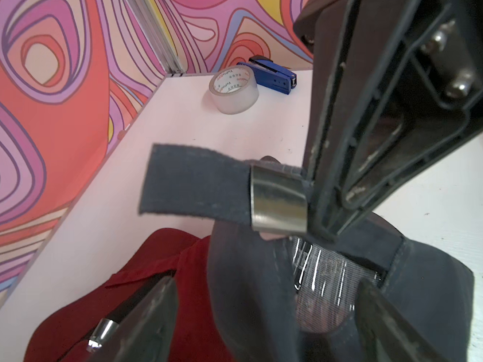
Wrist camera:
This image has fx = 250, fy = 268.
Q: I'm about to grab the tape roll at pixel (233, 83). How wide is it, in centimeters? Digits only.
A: 9.4
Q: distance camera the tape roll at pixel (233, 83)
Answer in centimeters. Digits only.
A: 53.2
